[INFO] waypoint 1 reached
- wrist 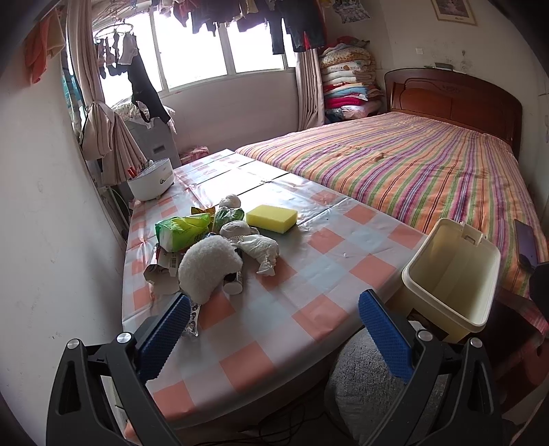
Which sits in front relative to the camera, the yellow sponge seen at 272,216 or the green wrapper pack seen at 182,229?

the green wrapper pack

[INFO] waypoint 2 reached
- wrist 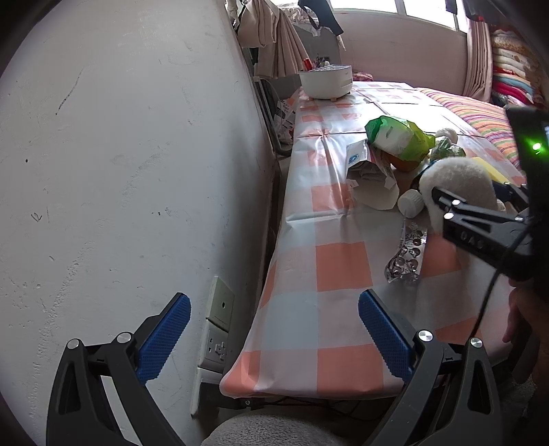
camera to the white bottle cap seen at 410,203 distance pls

8.0 in

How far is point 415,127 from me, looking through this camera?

8.1 in

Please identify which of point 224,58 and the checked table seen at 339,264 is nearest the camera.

the checked table seen at 339,264

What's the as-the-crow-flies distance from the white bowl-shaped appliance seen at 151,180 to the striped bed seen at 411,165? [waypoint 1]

36.5 in

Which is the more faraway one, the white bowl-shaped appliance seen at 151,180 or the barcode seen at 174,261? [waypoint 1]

the white bowl-shaped appliance

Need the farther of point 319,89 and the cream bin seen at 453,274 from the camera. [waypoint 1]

point 319,89

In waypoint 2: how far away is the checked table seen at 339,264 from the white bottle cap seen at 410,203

4.4 in

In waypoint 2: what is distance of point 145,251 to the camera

8.5 in

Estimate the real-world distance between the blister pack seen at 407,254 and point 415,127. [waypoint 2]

6.7 in

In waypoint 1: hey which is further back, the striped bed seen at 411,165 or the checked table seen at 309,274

the striped bed

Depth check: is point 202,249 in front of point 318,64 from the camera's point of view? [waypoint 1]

yep

